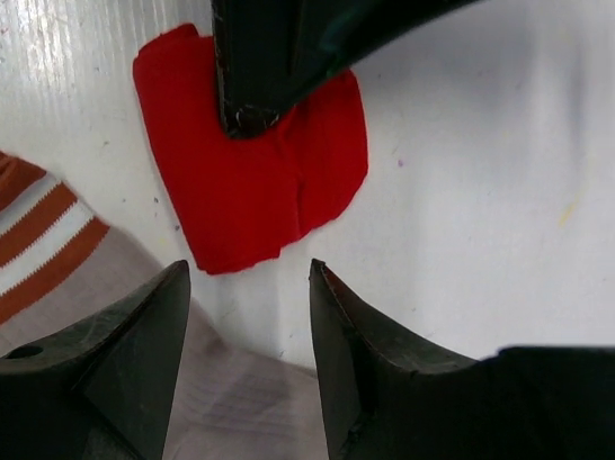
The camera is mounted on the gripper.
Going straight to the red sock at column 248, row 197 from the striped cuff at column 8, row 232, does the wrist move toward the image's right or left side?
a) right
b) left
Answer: a) right
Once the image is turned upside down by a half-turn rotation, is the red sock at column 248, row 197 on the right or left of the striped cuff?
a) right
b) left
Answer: b) left
